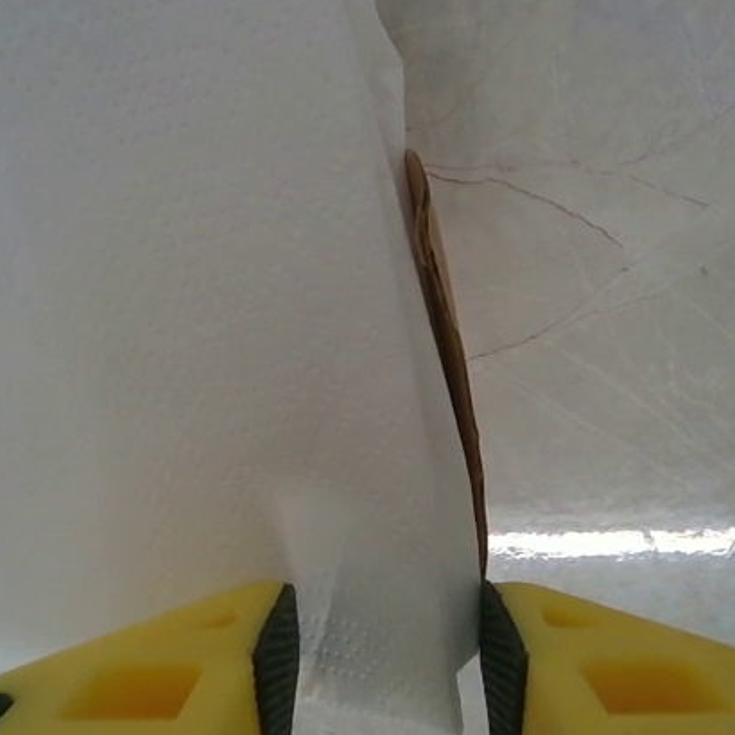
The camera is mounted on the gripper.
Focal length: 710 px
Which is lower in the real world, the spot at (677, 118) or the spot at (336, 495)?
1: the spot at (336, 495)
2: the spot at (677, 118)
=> 2
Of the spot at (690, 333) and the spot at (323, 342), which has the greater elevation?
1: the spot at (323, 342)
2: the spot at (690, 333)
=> 1
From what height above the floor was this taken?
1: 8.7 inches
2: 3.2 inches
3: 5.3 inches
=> 3
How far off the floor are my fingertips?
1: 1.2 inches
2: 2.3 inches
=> 2
